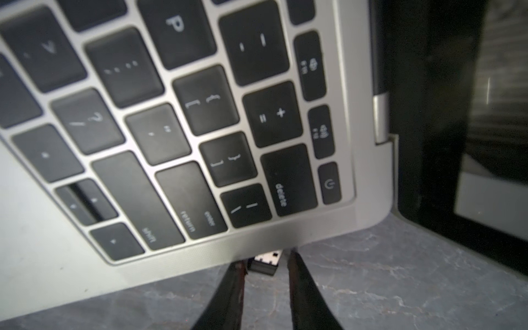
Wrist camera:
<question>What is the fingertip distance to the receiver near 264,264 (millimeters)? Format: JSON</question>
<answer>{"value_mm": 4}</answer>
